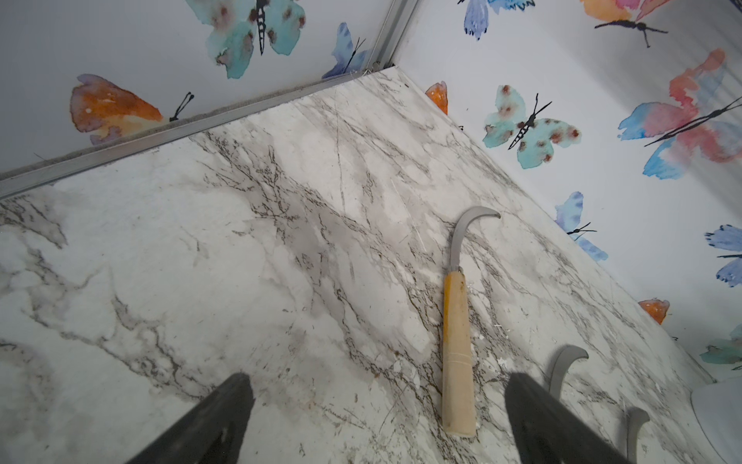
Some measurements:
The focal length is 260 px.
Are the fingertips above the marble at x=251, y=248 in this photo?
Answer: no
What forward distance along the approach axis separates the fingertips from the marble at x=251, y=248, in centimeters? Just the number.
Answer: 11.3
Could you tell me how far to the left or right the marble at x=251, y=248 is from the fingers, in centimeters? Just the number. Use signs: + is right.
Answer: -9.5
